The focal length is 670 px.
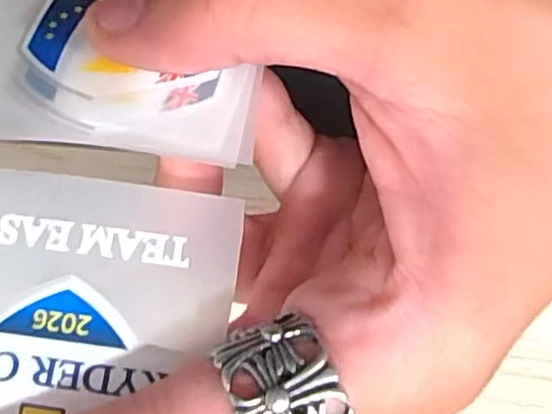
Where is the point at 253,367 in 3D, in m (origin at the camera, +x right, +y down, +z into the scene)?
(-0.004, 0.024, 0.103)

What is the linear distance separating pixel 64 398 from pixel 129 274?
0.92 inches

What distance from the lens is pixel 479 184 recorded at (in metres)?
0.110

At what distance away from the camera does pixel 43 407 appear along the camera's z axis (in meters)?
0.115

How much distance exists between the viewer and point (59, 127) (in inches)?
4.61

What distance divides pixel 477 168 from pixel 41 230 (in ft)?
0.255

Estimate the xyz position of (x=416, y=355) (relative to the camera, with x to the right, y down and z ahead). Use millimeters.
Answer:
(21, 22, 106)

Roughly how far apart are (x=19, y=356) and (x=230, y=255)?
0.041 metres

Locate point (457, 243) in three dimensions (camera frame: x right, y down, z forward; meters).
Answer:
(0.028, 0.005, 0.108)

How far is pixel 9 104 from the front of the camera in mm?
121

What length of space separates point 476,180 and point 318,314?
33 mm

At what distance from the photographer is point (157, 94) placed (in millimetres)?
120

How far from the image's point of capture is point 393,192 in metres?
0.114

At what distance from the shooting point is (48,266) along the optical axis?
4.76 inches

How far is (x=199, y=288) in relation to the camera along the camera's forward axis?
12.3cm

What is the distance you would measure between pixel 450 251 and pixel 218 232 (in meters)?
0.042

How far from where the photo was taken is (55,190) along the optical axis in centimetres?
12.4

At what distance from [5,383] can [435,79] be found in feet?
0.294
